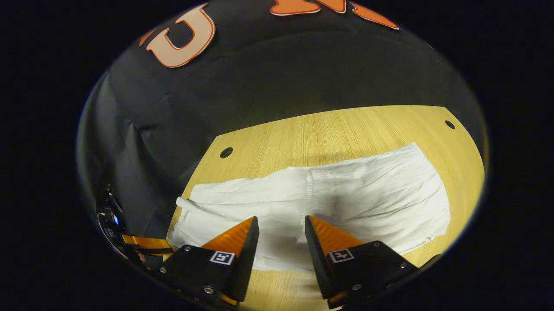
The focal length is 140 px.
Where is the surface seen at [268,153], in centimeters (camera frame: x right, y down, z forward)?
(-2.8, -1.8, 42.3)

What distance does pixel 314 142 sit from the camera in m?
0.38

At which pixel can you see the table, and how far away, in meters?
(324, 129), 0.404 meters

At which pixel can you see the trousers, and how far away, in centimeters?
(359, 195), 19.9 centimeters

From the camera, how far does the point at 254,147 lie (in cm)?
47.3

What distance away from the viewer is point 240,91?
0.39 metres

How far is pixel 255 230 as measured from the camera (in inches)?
5.12

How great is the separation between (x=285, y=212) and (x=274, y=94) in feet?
1.24

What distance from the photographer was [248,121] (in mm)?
519

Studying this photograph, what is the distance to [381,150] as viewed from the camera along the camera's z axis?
27.6 cm

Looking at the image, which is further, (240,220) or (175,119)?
(175,119)

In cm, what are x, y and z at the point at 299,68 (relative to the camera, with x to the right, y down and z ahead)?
(5.9, -28.0, 30.2)

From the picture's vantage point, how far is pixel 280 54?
0.26m

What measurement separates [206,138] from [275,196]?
50.7cm

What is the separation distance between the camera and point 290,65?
29.6 centimetres

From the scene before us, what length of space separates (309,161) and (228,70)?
382mm

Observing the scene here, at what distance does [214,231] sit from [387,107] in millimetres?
680

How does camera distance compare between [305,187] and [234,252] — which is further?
[305,187]

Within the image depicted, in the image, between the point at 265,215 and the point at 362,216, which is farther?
the point at 265,215
